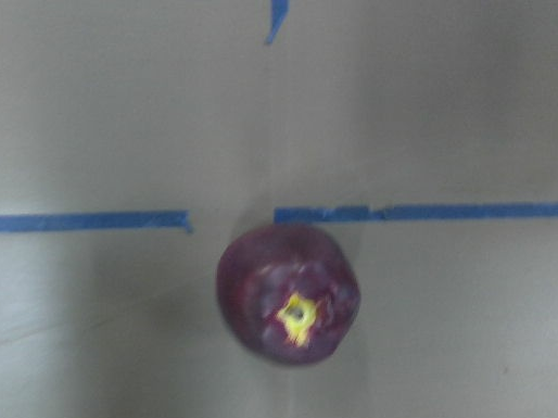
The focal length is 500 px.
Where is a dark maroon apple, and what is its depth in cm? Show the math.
Location: (287, 288)
Opposite edges: (252, 230), (325, 358)
Size in pixels = sqrt((325 - 252)**2 + (358 - 230)**2) = 147 px
Real size ~ 8.4 cm
Depth = focal length * real size / size in pixels = 500 * 8.4 / 147 = 28.6 cm
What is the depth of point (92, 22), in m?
0.290
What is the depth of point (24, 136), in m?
0.297
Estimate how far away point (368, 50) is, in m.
0.310
